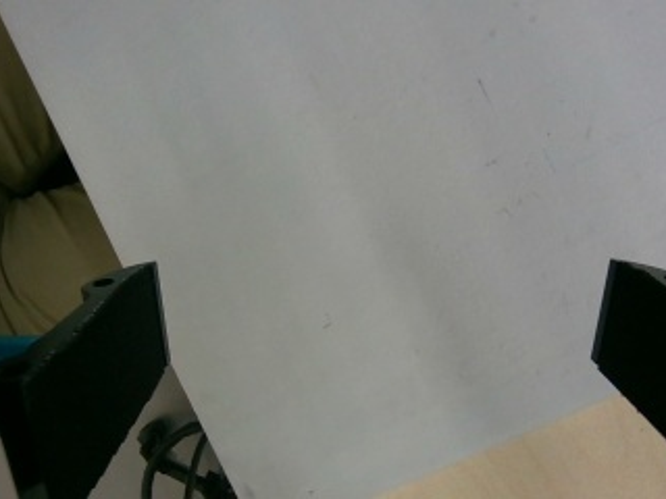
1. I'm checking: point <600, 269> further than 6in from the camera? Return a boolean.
True
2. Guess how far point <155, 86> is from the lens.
Looks like 27.1cm.
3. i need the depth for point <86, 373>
It's roughly 7.0cm from the lens.
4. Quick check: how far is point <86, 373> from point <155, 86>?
I get 24.3cm.
